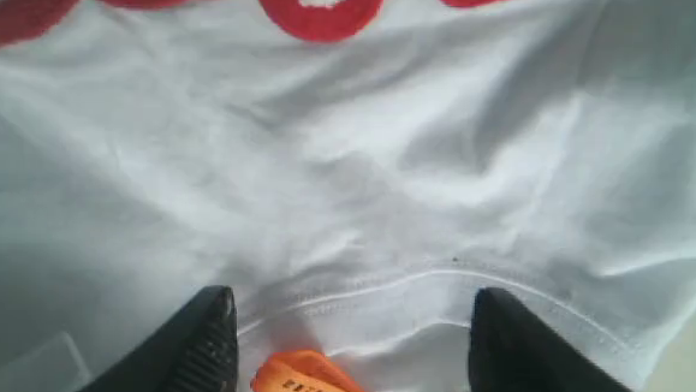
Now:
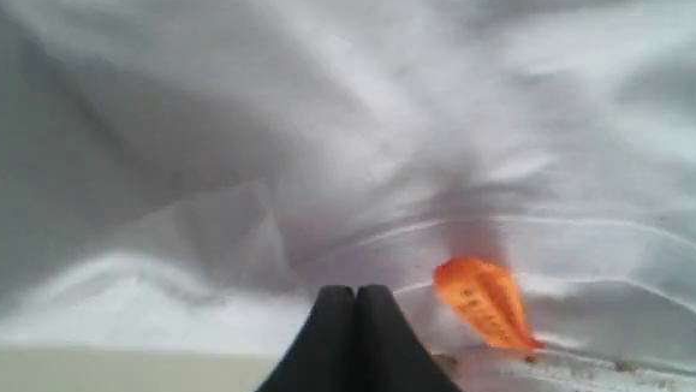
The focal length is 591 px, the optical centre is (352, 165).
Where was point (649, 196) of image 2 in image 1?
[444, 245]
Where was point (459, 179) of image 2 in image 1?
[278, 271]
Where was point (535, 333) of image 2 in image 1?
out of view
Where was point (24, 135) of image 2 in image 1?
out of view
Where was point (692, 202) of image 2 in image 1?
[477, 242]
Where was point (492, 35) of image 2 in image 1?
[286, 131]
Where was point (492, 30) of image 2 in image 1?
[285, 127]
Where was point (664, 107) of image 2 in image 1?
[440, 169]
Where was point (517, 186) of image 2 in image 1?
[335, 263]
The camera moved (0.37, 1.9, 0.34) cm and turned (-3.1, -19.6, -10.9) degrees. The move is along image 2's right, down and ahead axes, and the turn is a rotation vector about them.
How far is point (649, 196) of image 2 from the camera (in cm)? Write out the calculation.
Same point in image 1: (444, 245)
Lens distortion: small
With the camera's turn undone = (444, 245) rotated by (3.1, 19.6, 10.9) degrees = (653, 258)
Shift in y = 258 - 196 = 62 px
Pixels from centre = 258 - 165 = 93 px
Depth = (focal length * move down - pixels from centre * move ahead) / shift = (591 * 1.9 - 93 * 0.34) / 62 = (1122.9 - 31.62) / 62 = 1091.28 / 62 = 17.6 cm
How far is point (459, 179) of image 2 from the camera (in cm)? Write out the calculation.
Same point in image 1: (278, 271)
Lens distortion: small
With the camera's turn undone = (278, 271) rotated by (3.1, 19.6, 10.9) degrees = (465, 243)
Shift in y = 243 - 179 = 64 px
Pixels from centre = 243 - 165 = 78 px
Depth = (focal length * move down - pixels from centre * move ahead) / shift = (591 * 1.9 - 78 * 0.34) / 64 = (1122.9 - 26.52) / 64 = 1096.38 / 64 = 17.1 cm
